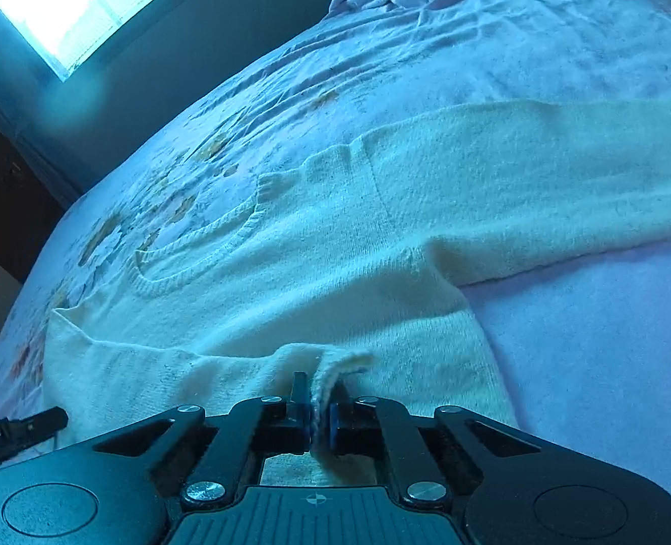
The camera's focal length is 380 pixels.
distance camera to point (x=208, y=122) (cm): 66.8
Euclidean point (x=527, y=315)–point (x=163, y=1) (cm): 193.5
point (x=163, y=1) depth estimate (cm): 128.6
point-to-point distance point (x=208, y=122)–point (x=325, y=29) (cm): 37.7
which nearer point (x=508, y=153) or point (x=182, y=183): point (x=508, y=153)
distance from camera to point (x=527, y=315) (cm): 14.2
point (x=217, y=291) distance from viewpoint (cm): 26.2
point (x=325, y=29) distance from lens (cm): 76.4
